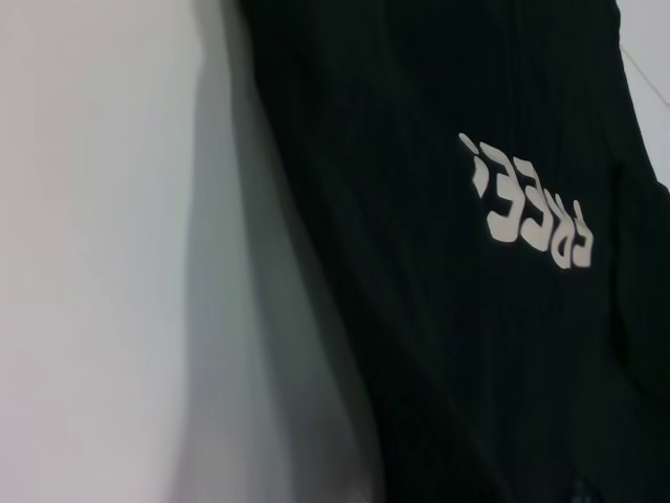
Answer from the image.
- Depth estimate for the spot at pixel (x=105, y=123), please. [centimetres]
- 16.9 centimetres
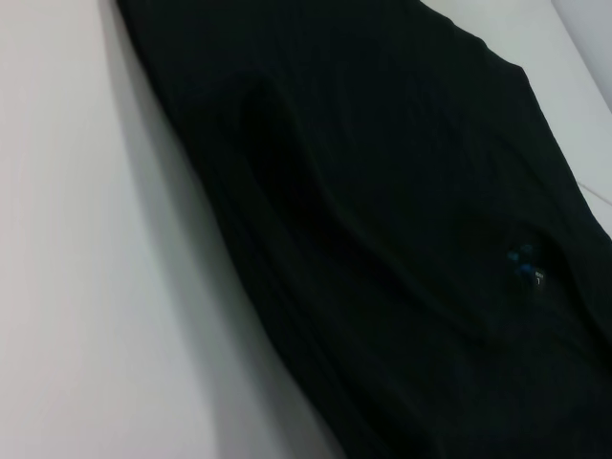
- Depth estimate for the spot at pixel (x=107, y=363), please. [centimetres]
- 17.1 centimetres
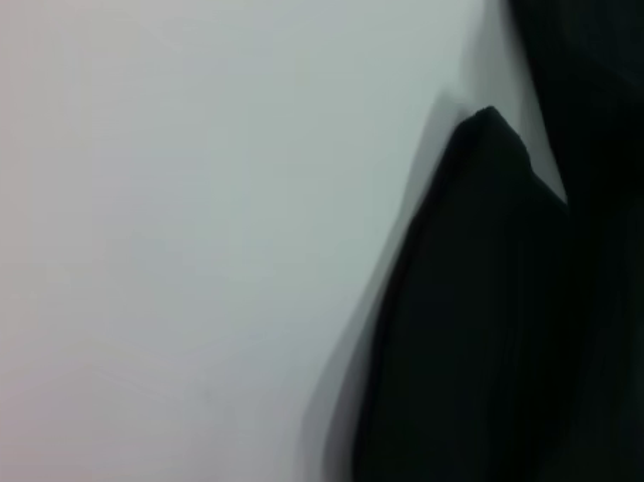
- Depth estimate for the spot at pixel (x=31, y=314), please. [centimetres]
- 15.3 centimetres
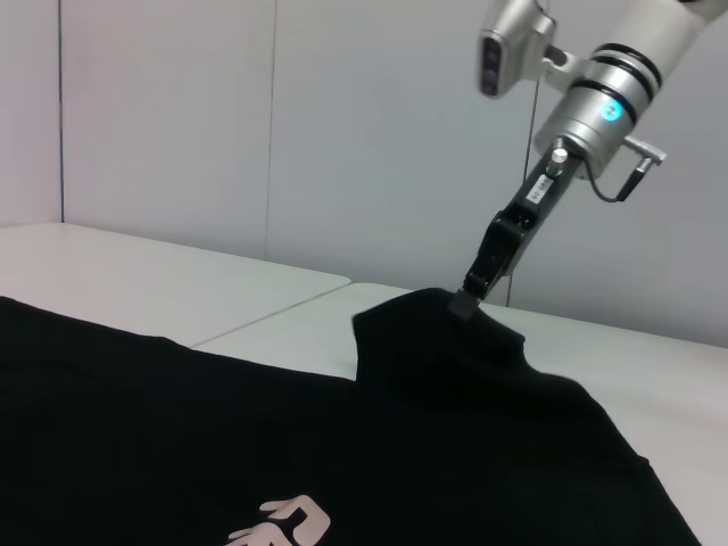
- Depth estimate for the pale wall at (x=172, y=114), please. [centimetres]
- 103.2 centimetres
